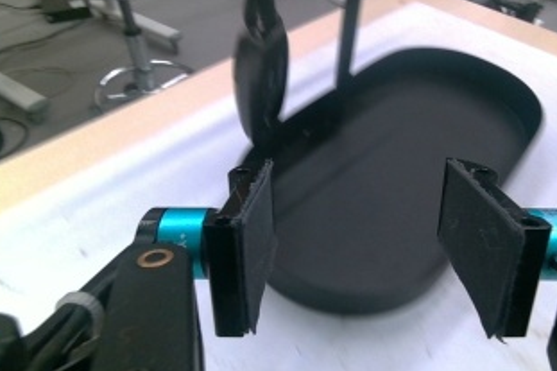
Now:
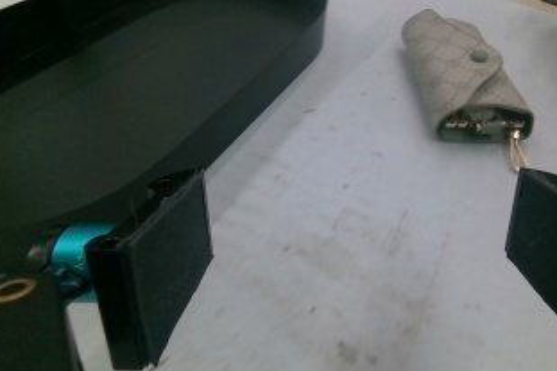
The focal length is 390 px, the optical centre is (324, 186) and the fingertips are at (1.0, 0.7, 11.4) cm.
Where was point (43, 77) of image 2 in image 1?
[319, 155]
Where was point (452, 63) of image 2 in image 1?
out of view
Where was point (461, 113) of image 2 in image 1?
out of view
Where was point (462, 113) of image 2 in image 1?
out of view
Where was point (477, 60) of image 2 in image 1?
out of view
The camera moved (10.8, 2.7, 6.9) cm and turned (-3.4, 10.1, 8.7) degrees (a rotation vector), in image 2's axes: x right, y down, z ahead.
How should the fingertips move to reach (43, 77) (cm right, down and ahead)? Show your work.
In image 1: (319, 155)
Lens distortion: small
Without the rotation = (319, 155) rotated by (3.4, -10.1, -8.7) degrees = (243, 137)
Shift in x = 243 − 43 = 200 px
Pixels from centre = 243 − 324 = -81 px
Depth = (focal length × move right − pixels from centre × move ahead) / shift = (390 × 10.8 − (-81) × 6.9) / 200 = (4212 − (-558.9)) / 200 = 4770.9 / 200 = 23.9 cm
Right of the camera ≈ -17.4 cm
Down from the camera ≈ -6.7 cm
Offset = (right, down, depth) − fingertips = (-17.4, -6.7, 23.9) − (1.0, 0.7, 11.4) = (-18.4, -7.4, 12.5) cm
Is that point where the fingertips would close? no
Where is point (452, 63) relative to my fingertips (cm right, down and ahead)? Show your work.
In image 1: out of view, so can't triangulate
Depth ≈ 24.0 cm
Right of the camera = (x − centre x) × depth / focal length = (452 − 324) × 24.0 / 390 = 7.9 cm
Down from the camera = (y − centre y) × depth / focal length = (63 − 186) × 24.0 / 390 = -7.6 cm
Offset = (right, down, depth) − fingertips = (7.9, -7.6, 24.0) − (1.0, 0.7, 11.4) = (6.9, -8.3, 12.6) cm
Is that point where the fingertips would close? no
